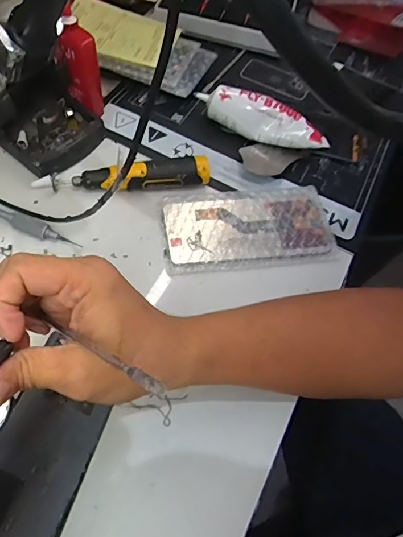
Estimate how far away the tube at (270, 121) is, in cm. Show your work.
Endpoints: (195, 97), (327, 141)
Actual span ≈ 16.1 cm
Span in the image = √((327 − 195)² + (141 − 97)²) = 139 px
Focal length ≈ 440 px
Depth = focal length × actual span / span in the image = 440 × 16.1 / 139 = 51.0 cm
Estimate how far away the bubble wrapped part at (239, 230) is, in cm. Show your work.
Endpoints: (165, 239), (327, 218)
Actual span ≈ 16.8 cm
Span in the image = √((327 − 165)² + (239 − 218)²) = 163 px
Depth = focal length × actual span / span in the image = 440 × 16.8 / 163 = 45.3 cm
